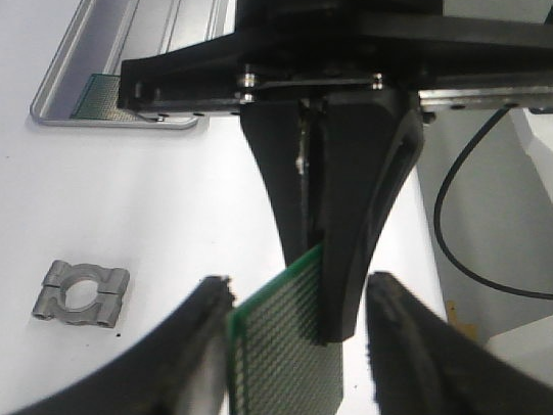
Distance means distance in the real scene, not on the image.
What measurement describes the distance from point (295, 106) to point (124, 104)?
7.0 cm

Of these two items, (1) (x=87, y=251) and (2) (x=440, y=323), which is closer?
(2) (x=440, y=323)

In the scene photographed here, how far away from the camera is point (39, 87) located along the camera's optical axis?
1.492ft

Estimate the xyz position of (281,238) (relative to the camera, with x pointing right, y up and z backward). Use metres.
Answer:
(0.002, -0.009, -0.151)

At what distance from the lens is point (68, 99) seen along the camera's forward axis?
1.492ft

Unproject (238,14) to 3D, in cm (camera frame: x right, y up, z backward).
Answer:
(-1.1, 5.8, -14.9)

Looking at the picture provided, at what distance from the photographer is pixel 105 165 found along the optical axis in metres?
0.414

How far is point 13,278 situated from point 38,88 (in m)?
0.187

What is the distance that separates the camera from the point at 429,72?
0.140m

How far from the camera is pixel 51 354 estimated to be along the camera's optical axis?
1.060 feet

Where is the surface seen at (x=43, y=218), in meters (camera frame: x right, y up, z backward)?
(-0.173, -0.008, -0.383)

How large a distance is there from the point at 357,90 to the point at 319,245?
45 mm

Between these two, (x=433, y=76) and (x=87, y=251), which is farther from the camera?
(x=87, y=251)

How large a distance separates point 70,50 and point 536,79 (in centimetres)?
46.7

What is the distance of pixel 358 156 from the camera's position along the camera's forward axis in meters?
0.135

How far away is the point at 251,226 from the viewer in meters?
0.378

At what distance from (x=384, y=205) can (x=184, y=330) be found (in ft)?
0.290

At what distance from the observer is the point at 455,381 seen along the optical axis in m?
0.075

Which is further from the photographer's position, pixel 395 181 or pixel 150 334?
pixel 395 181

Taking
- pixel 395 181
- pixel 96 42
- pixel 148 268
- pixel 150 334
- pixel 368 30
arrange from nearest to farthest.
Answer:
pixel 150 334 < pixel 368 30 < pixel 395 181 < pixel 148 268 < pixel 96 42

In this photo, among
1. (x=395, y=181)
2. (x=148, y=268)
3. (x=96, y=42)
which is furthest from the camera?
(x=96, y=42)

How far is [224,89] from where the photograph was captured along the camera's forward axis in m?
0.167

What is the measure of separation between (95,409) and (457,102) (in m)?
0.124
